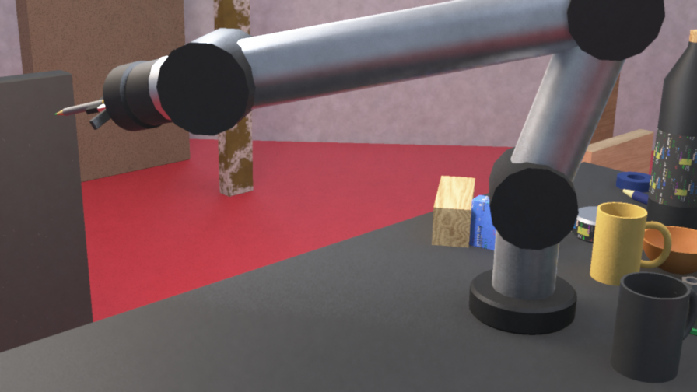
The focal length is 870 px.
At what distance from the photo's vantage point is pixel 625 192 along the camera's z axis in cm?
154.4

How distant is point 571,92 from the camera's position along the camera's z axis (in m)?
0.969

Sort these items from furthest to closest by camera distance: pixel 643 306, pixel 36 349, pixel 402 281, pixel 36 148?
1. pixel 36 148
2. pixel 402 281
3. pixel 36 349
4. pixel 643 306

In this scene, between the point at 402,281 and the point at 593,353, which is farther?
the point at 402,281

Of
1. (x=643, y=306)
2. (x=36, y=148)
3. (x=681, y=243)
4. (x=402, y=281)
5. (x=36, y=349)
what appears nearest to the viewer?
(x=643, y=306)

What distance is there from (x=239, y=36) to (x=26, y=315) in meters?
1.465

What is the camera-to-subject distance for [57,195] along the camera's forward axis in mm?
2154

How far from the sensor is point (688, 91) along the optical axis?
4.334 feet

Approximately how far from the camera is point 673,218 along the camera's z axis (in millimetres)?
1384

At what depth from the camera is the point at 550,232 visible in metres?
1.006

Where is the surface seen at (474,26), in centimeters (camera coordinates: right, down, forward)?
(13.4, -18.2, 93.1)

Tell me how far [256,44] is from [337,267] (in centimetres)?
40.1

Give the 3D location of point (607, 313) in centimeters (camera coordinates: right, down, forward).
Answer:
(32.7, 14.9, 110.0)

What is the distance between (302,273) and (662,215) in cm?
60.1

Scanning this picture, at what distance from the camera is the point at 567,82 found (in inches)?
38.16

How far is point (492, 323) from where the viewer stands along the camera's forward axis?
3.453ft

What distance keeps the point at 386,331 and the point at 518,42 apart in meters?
0.372

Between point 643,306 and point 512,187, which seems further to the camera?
point 512,187

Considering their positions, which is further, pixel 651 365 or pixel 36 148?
pixel 36 148

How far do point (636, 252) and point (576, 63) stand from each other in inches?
13.22

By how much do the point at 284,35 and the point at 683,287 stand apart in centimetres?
51.5

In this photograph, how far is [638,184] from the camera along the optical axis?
5.148 feet

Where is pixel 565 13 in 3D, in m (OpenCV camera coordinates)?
(0.232, -0.196, 0.932)
